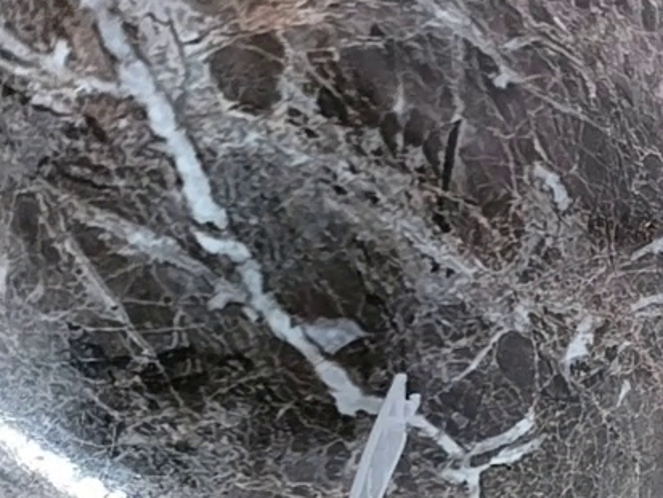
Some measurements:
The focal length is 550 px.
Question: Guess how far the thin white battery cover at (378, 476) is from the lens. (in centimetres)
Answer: 13.1 centimetres

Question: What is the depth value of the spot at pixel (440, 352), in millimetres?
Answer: 132 millimetres

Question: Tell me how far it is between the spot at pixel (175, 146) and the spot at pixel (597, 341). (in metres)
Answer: 0.127 metres

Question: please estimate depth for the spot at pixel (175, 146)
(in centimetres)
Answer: 10.6 centimetres

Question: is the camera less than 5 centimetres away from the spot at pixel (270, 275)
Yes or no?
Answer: no

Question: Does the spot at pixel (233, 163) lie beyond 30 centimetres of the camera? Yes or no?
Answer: no

